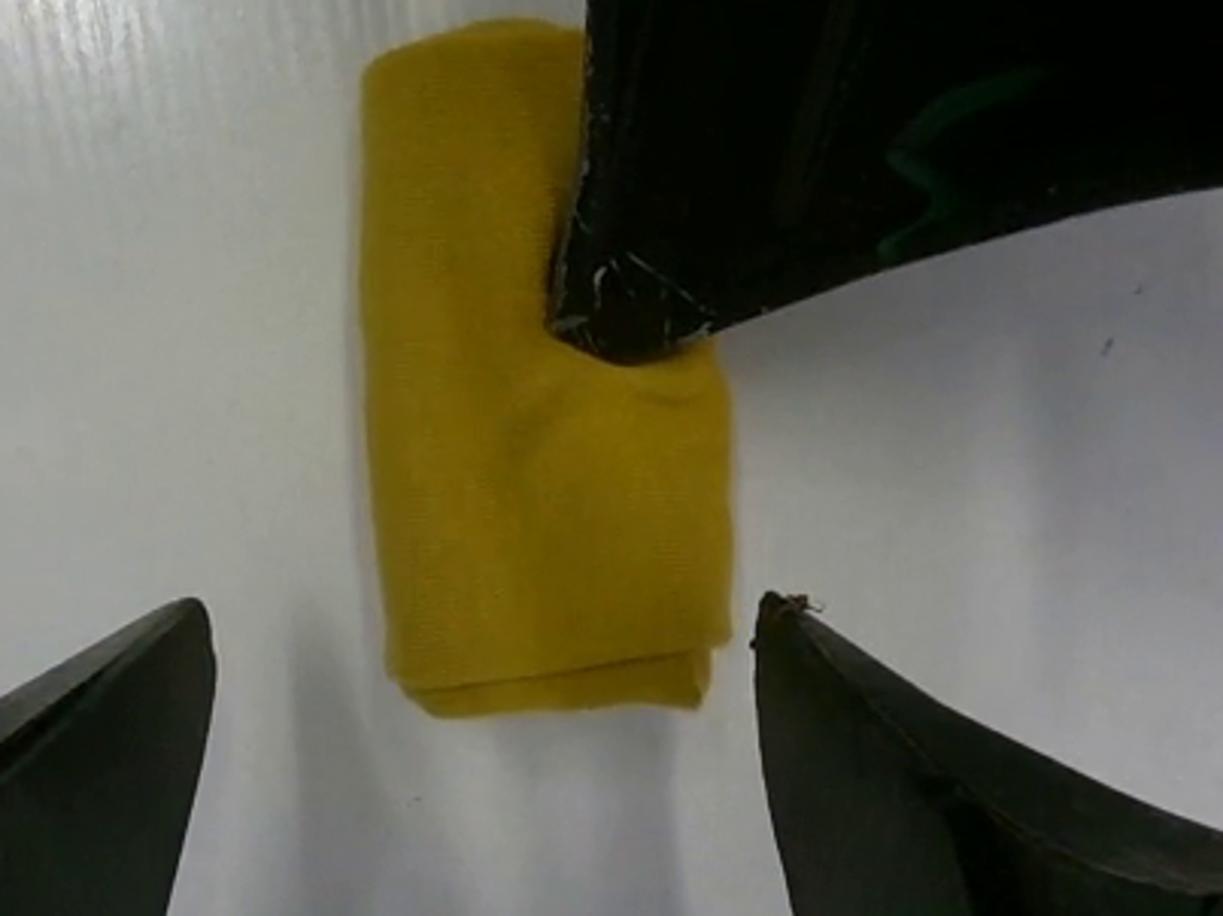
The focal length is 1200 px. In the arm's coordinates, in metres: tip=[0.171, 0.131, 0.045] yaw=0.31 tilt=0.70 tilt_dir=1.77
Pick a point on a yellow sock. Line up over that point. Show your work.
Yellow sock: at (541, 489)
Spot straight below the gripper: (476, 629)
Error right in the picture ≈ 0.009 m
Error up in the picture ≈ 0.017 m
Picture right, in the arm's axes = (cos(yaw), sin(yaw)) = (cos(0.31), sin(0.31)) = (0.952, 0.305)
Picture up, in the arm's axes = (-sin(yaw), cos(yaw)) = (-0.305, 0.952)
Move = error right × picture right + error up × picture up = 0.009 × (0.952, 0.305) + 0.017 × (-0.305, 0.952) = (0.003, 0.019) m
Goal = tip + move = (0.171, 0.131) + (0.003, 0.019) = (0.174, 0.150) m
Length of the move = √(0.003² + 0.019²) = 0.019 m
Already lined up (within 0.02 m)? 0.019 < 0.02, so yes
